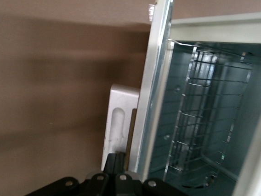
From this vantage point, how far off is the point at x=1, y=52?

196mm.

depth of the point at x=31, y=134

237mm.

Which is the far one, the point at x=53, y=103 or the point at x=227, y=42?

The point at x=53, y=103.

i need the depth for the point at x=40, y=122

240mm.

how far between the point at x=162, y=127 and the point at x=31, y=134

221mm.

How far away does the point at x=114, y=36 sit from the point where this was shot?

268mm.

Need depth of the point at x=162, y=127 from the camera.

340mm.

